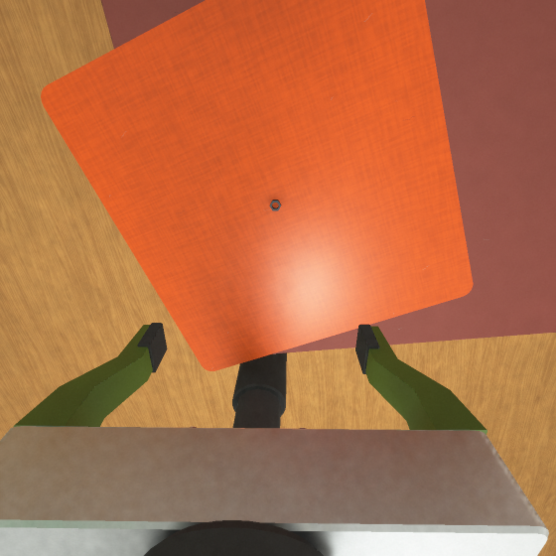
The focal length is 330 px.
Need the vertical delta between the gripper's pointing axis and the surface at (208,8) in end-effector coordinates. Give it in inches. Up 8.1 inches.
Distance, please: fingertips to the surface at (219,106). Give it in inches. Approximately 12.4 inches.
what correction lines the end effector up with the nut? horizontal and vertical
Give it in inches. Right 0.3 inches, up 0.2 inches.
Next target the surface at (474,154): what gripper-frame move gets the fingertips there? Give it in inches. Right 9.4 inches, up 2.5 inches, forward 10.9 inches.
